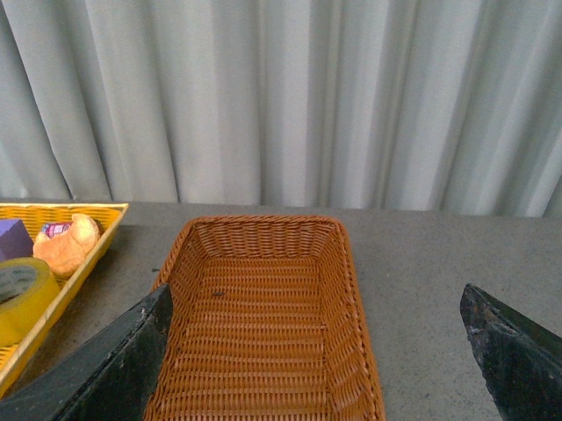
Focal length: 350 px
What distance separates point column 237, row 382 from the camera (meters)? Answer in a sentence. The camera is separated from point column 237, row 382 by 0.365 meters.
What's the distance between point column 496, row 124 and the brown basket at column 263, row 222 (meters)? Answer in a sentence. Write "missing" for anything that's not in the picture. The estimated distance from the brown basket at column 263, row 222 to point column 496, row 124 is 0.446 meters.
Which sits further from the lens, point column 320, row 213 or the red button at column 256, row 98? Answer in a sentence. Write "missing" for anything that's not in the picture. missing
